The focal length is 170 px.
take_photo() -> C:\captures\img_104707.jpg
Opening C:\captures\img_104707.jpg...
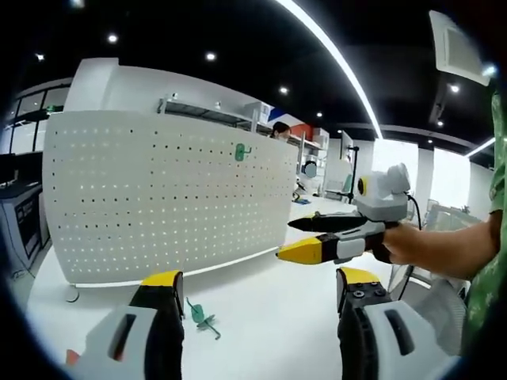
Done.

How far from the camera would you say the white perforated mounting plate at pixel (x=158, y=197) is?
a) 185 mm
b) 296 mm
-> b
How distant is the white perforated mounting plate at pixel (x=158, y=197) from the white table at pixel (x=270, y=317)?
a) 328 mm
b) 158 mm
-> a
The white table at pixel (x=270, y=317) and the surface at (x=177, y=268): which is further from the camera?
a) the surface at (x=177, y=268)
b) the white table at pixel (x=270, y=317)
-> a
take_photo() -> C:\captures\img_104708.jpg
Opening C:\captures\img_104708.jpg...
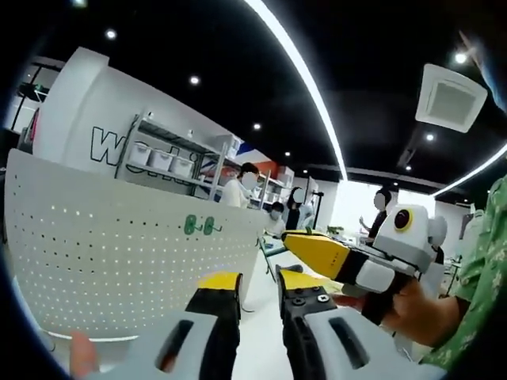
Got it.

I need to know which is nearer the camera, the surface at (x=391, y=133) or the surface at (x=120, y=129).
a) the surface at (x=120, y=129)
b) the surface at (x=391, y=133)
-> a
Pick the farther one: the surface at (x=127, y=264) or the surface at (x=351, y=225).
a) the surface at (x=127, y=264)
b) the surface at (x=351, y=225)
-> b
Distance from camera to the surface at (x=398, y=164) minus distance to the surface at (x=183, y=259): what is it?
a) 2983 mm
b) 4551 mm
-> a
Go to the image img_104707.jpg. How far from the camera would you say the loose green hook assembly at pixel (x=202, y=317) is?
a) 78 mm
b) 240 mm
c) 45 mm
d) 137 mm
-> b
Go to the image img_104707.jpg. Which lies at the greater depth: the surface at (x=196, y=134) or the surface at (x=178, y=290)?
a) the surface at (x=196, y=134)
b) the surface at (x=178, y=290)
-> a
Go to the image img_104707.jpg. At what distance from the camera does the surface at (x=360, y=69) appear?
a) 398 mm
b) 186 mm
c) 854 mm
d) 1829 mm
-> d
